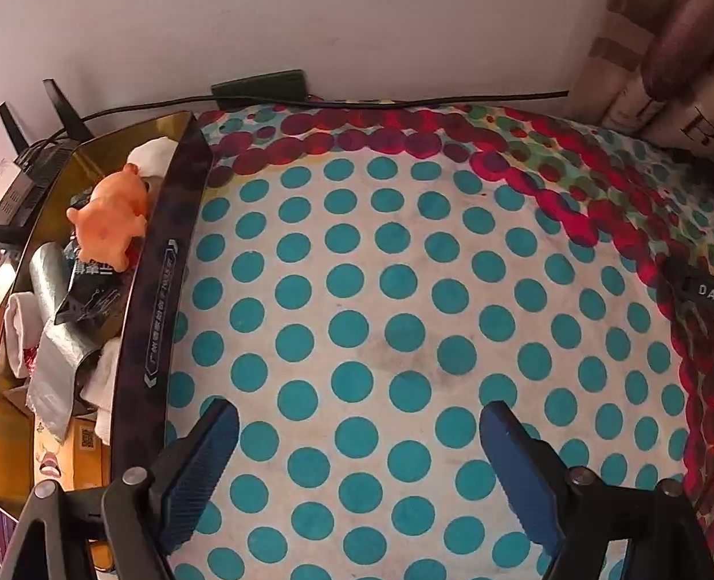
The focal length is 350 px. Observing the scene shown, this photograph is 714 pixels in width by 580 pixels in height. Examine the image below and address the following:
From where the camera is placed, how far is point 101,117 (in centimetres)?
30.5

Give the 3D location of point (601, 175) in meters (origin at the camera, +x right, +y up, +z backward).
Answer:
(0.232, 0.111, -0.263)

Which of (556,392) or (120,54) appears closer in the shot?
(556,392)

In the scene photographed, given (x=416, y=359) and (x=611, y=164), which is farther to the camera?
(x=611, y=164)

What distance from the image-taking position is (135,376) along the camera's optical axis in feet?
0.576

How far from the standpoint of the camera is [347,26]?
23.1 cm

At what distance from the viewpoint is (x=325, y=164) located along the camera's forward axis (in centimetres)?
28.1

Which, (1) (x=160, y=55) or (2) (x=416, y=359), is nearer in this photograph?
(2) (x=416, y=359)

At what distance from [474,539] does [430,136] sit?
1.018 ft

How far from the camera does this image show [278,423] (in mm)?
197

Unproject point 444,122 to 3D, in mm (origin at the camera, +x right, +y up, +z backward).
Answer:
(82, 157, -296)

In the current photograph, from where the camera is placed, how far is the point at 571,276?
22.4 centimetres

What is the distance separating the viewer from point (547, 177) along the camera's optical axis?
264 millimetres

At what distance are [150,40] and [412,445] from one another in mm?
398

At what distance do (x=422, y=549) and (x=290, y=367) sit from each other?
0.138m

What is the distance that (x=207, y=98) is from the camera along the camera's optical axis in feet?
0.992

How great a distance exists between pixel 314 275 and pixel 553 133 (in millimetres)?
273
